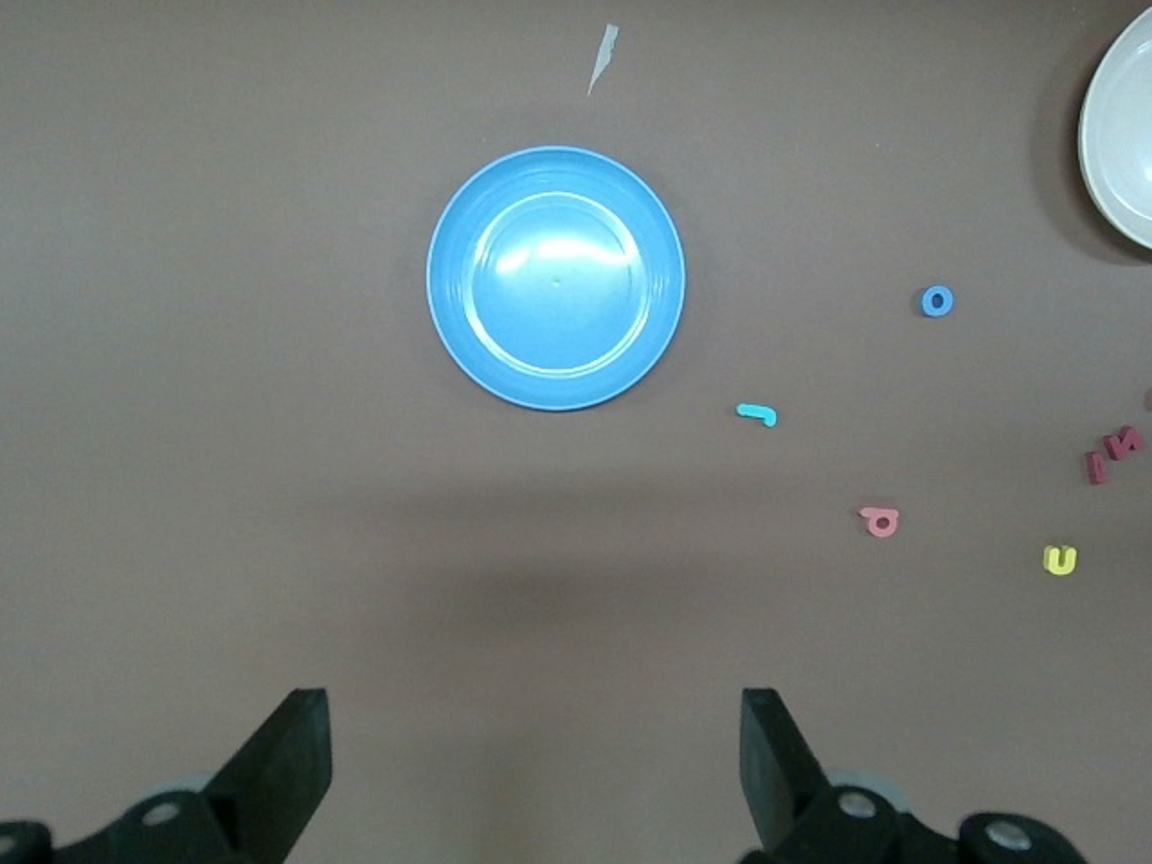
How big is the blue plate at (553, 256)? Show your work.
Physical size ≈ 19.7 cm
Edge pixels: (497, 395), (613, 163)
Apparent size = √((613 − 497)² + (395 − 163)²) = 259 px
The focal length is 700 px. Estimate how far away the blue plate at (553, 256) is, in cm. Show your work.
Distance = focal length × physical size / apparent size = 700 × 19.7 / 259 = 53.2 cm
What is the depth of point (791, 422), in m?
0.58
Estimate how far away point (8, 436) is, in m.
0.56
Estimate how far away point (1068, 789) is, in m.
0.63
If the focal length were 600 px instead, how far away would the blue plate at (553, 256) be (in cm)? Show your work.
Distance = focal length × physical size / apparent size = 600 × 19.7 / 259 = 45.6 cm
